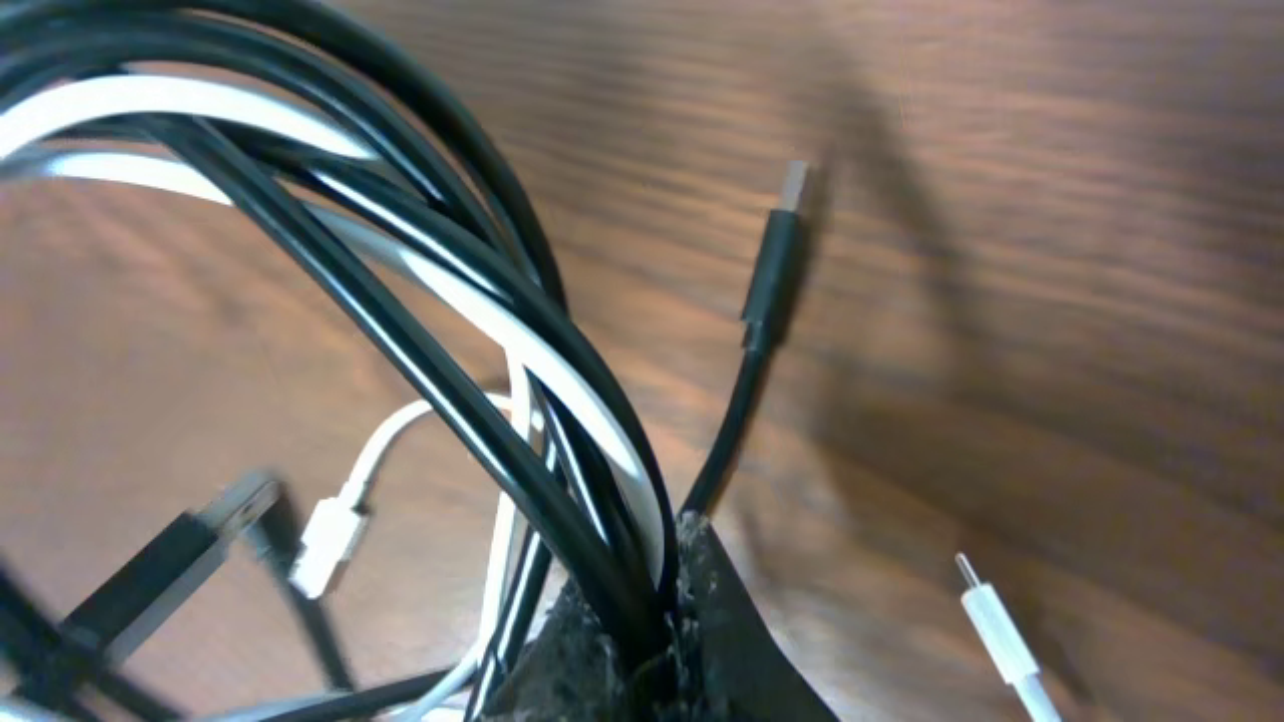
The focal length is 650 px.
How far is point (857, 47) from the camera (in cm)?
17.1
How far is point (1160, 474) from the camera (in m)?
0.127
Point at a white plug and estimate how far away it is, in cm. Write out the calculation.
Location: (336, 524)
Edges: (303, 592), (346, 505)
Size in pixels = √((346 − 303)² + (592 − 505)²) = 97 px
True size ≈ 2.8 cm
Depth = focal length × true size / size in pixels = 650 × 2.8 / 97 = 18.8 cm
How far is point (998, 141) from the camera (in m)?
0.153
